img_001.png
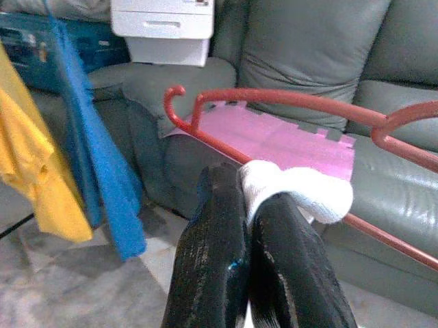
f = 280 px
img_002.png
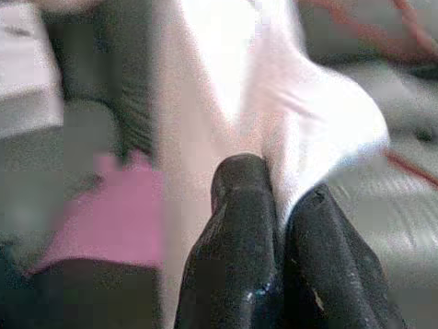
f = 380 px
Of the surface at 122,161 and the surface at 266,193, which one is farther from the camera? The surface at 122,161
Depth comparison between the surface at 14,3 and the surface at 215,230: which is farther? The surface at 14,3
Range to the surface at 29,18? 83.8 centimetres
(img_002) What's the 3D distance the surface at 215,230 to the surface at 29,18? 93.8 centimetres
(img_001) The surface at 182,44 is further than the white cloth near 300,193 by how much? 92.8 centimetres
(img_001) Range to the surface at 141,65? 100.4 centimetres
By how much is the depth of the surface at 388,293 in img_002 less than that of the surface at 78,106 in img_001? 57.2 centimetres
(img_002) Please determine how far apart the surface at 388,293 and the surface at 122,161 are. 94.1 centimetres
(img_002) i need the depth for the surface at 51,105 90.3 centimetres
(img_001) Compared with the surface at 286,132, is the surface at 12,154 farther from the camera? No
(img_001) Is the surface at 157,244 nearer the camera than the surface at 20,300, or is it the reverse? The surface at 20,300
